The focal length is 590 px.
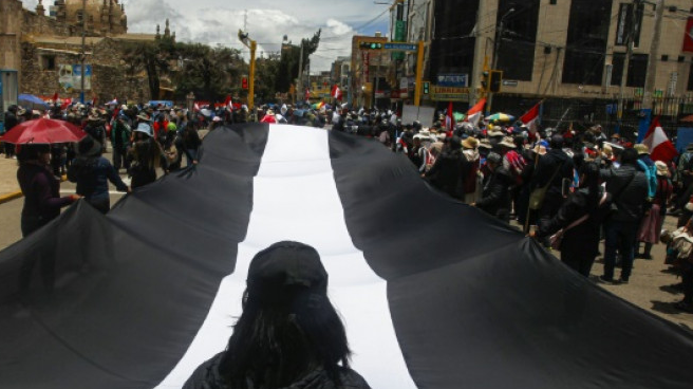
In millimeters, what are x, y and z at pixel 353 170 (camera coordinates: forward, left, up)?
(9522, -99, 384)

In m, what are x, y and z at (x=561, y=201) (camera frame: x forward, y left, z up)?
(8.56, -3.02, -0.09)

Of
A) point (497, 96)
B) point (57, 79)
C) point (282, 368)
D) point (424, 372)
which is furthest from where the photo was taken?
point (57, 79)

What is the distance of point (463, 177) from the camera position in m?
10.2

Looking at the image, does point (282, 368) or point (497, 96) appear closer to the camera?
point (282, 368)

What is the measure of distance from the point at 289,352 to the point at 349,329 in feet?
9.42

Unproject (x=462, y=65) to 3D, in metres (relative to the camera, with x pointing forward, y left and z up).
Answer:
(43.23, -8.29, 9.36)

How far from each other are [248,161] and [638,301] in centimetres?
616

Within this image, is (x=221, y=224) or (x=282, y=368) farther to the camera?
(x=221, y=224)

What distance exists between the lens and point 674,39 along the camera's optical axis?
41.0 metres

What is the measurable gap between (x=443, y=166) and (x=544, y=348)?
6394 mm

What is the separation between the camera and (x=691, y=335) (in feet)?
11.5

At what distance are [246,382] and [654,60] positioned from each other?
18.6 m

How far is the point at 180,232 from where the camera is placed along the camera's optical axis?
5.87 meters

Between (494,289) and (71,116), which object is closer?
(494,289)

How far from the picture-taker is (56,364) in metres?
3.29

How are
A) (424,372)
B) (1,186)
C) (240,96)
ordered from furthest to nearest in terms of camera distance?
(240,96) → (1,186) → (424,372)

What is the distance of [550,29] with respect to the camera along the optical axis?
40.8 m

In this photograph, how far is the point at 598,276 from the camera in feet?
28.9

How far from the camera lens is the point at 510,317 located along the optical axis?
4148mm

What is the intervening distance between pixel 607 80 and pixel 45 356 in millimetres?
42880

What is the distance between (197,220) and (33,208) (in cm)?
168

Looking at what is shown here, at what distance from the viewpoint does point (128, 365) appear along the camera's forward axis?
11.6 ft
